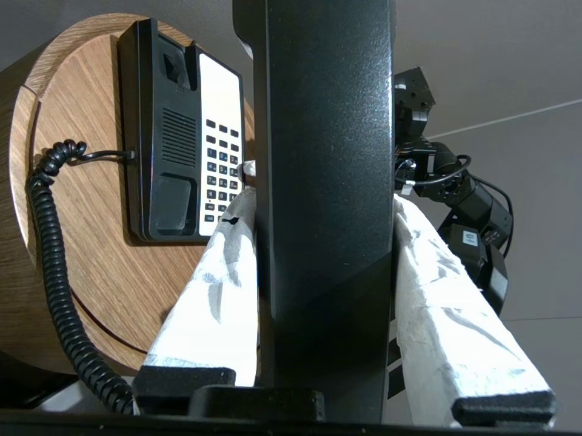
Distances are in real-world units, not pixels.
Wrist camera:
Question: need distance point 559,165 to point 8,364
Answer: About 130.7 cm

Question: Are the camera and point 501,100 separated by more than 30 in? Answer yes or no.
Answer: Yes

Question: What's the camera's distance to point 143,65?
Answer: About 37.3 cm

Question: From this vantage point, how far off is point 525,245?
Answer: About 96.1 cm

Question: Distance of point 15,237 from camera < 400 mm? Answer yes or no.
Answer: Yes

